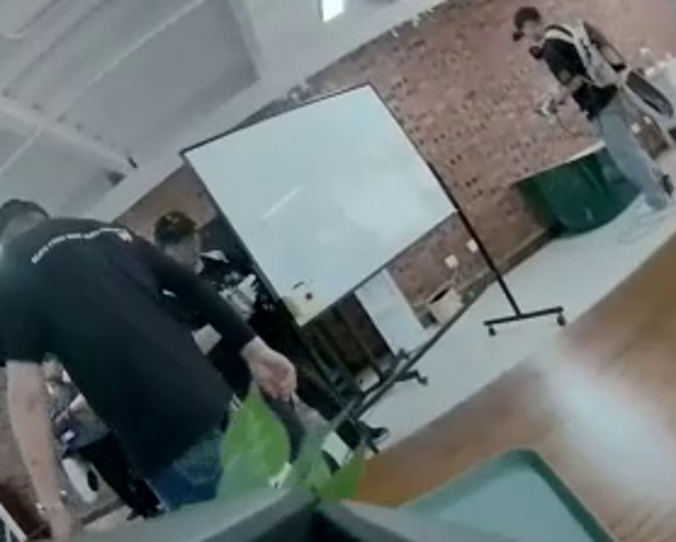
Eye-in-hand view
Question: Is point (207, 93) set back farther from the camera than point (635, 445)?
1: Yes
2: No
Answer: 1

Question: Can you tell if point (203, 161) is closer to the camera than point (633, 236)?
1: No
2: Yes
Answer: 2

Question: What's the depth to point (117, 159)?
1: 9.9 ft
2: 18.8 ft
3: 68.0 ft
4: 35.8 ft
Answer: 1

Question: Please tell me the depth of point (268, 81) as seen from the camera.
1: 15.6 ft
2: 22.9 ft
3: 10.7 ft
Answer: 3

